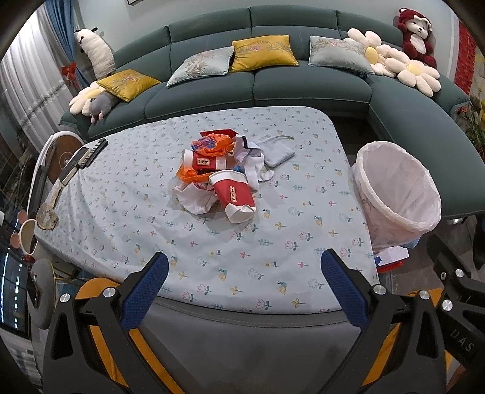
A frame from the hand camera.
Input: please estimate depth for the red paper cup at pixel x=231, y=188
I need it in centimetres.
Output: Looking through the camera, the red paper cup at pixel x=231, y=188 is about 33.3 centimetres away.
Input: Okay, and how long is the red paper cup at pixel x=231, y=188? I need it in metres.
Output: The length of the red paper cup at pixel x=231, y=188 is about 0.102 metres.
